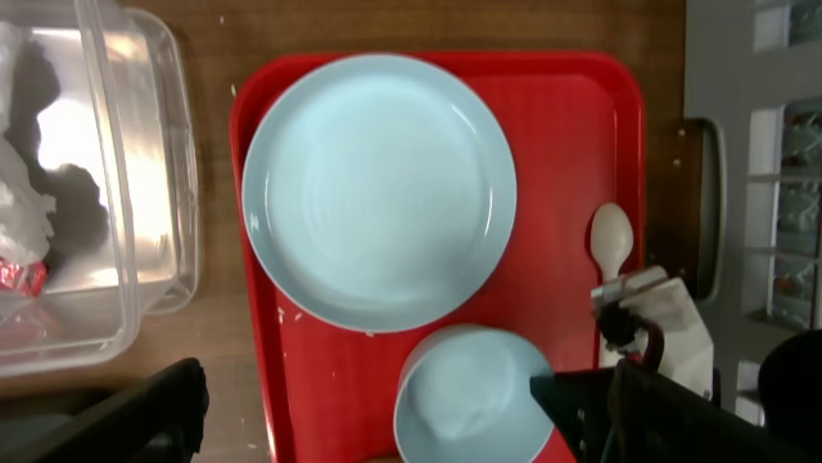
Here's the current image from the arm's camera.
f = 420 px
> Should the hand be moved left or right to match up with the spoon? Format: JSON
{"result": "right"}
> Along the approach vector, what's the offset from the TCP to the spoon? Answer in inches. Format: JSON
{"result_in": 8.9}
